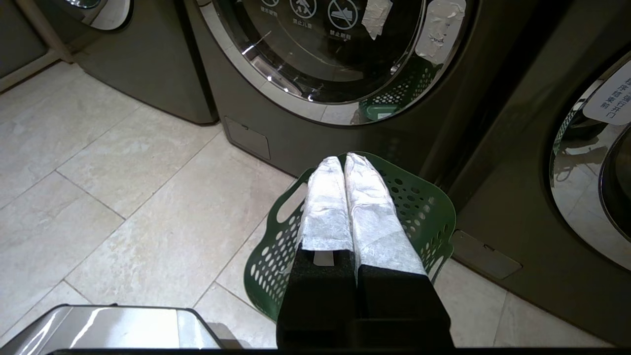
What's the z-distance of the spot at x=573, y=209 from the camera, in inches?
22.1
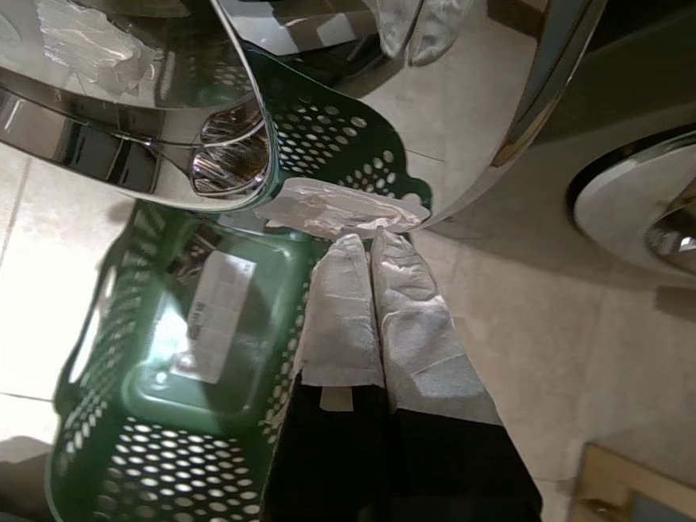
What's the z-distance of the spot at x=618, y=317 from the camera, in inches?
41.6
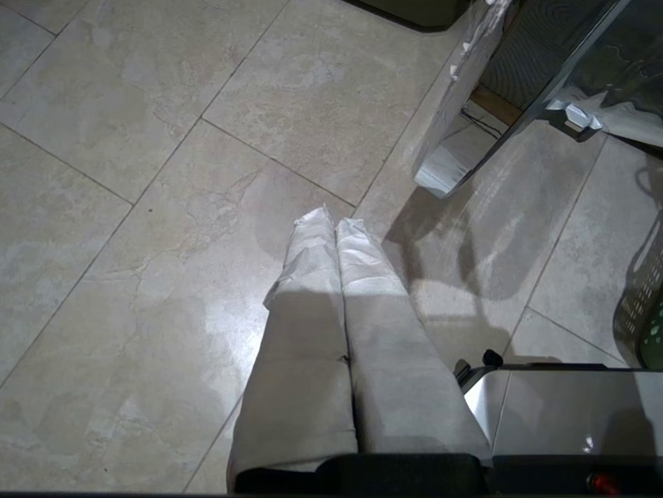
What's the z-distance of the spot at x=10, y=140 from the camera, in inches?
31.8
